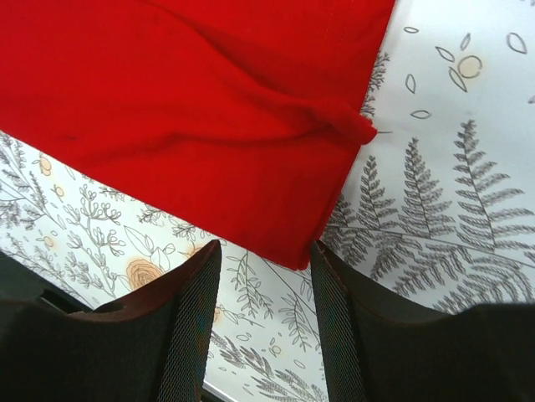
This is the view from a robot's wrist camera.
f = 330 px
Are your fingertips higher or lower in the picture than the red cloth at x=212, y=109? lower
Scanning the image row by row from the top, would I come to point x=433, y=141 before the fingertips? yes
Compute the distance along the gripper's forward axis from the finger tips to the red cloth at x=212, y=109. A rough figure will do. 0.05 metres
